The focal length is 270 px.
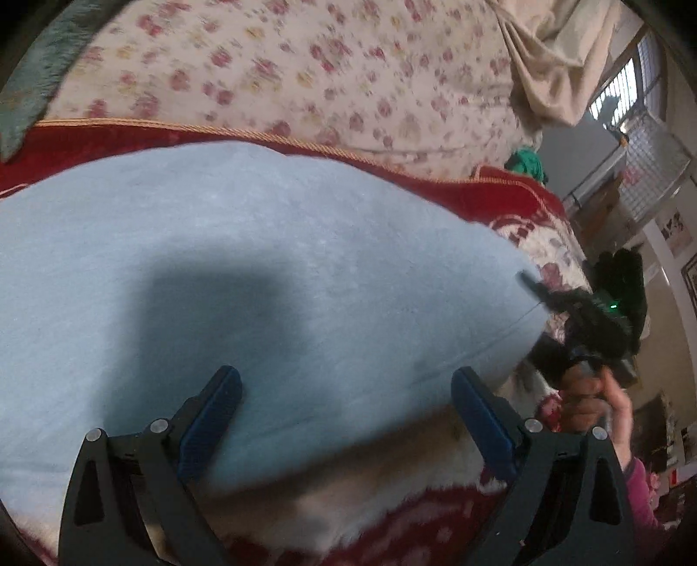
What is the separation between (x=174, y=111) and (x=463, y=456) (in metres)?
0.458

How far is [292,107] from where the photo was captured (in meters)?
0.290

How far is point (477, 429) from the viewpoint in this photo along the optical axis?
82 millimetres

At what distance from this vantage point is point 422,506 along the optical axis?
0.132 meters

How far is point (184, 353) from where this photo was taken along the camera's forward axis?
10.7 cm

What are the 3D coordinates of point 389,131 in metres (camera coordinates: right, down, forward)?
(0.069, -0.263, 0.377)

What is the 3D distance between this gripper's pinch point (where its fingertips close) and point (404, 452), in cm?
8.2

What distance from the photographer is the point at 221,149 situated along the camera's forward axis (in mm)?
172

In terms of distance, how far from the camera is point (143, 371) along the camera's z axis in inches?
3.63

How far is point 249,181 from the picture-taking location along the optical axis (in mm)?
175

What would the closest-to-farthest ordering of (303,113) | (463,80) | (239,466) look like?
(239,466), (303,113), (463,80)

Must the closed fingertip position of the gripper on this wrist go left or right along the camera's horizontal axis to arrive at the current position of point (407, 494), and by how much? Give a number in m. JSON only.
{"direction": "right", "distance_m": 0.040}

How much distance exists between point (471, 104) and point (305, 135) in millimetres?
423

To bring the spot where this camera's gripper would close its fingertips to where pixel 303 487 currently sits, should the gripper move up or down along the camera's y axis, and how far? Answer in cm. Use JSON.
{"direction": "down", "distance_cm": 6.8}

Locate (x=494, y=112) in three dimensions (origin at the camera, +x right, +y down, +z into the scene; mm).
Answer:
(363, -443, 475)

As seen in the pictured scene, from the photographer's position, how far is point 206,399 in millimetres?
82

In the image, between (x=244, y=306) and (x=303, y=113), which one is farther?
(x=303, y=113)

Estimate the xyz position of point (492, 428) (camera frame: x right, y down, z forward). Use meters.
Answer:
(0.048, 0.045, 0.071)

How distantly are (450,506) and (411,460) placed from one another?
0.181ft

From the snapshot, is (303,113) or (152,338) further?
(303,113)

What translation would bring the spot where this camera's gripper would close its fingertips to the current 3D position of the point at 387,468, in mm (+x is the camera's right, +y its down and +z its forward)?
(25, 74, 9)

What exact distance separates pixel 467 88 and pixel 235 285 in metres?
0.624

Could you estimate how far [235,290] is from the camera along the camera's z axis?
13.7cm

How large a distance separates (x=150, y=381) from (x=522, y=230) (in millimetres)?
587

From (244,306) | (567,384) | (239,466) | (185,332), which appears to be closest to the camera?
(239,466)

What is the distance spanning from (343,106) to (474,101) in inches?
14.64

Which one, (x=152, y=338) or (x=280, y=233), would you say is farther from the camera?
(x=280, y=233)
